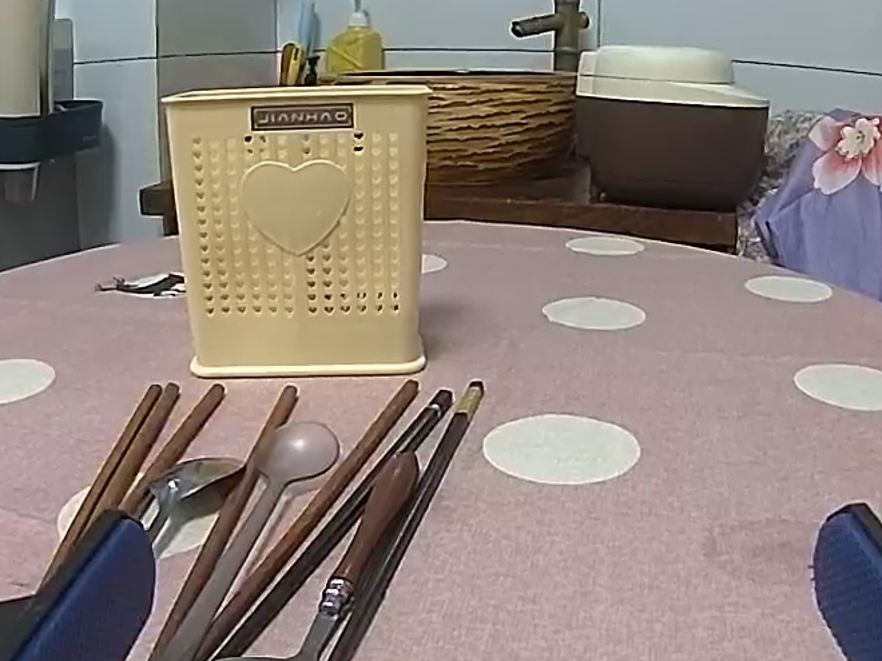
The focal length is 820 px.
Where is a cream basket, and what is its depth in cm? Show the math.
Position in the image: (297, 186)
Endpoints: (181, 234), (420, 229)
Apparent size = sqrt((420 - 181)**2 + (234 - 229)**2) = 239 px
True size ~ 12.9 cm
Distance from the camera = focal length * true size / apparent size = 820 * 12.9 / 239 = 44.3 cm
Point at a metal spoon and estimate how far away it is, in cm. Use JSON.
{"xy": [305, 452], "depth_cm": 33.8}
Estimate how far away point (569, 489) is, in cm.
33.6
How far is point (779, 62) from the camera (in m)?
1.310
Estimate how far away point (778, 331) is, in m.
0.528
